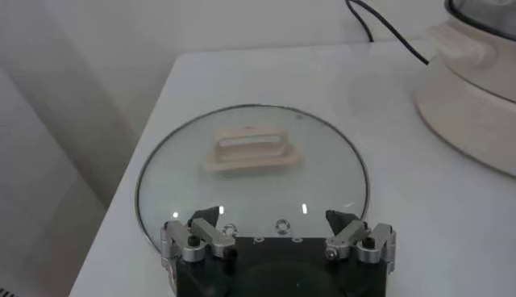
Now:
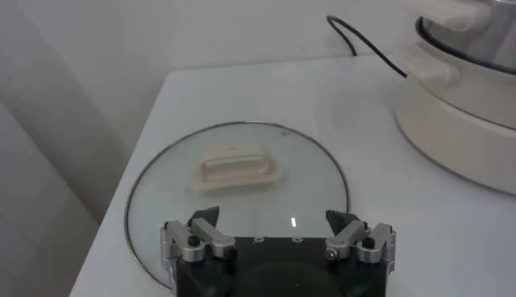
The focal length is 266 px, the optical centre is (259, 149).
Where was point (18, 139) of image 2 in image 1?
[28, 118]
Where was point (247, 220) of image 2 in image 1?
[261, 203]
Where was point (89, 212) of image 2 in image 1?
[96, 196]
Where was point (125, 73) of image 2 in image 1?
[135, 54]
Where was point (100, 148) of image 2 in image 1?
[108, 131]
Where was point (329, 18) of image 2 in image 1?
out of view
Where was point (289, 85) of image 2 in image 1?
[303, 69]
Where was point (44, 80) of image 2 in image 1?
[53, 60]
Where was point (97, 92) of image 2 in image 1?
[106, 74]
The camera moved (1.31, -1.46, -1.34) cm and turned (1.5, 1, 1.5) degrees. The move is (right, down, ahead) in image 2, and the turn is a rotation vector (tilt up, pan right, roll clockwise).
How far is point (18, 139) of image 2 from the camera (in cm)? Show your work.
In image 1: (28, 118)
Lens distortion: small
Corrected for the turn = (28, 118) rotated by (-1.5, -1, -1.5) degrees = (20, 131)
Shift in y = 131 - 139 = -8 px, too small to triangulate
Depth ≈ 54.1 cm
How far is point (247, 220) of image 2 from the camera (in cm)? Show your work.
In image 1: (261, 203)
Lens distortion: small
Corrected for the turn = (261, 203) rotated by (-1.5, -1, -1.5) degrees = (258, 210)
Shift in x = 258 - 247 = 11 px
Pixels from centre = 258 - 259 = -1 px
Depth = (focal length × move right - pixels from centre × move ahead) / shift = (266 × 1.31 - (-1) × (-1.34)) / 11 = (348.46 - 1.34) / 11 = 347.12 / 11 = 31.6 cm
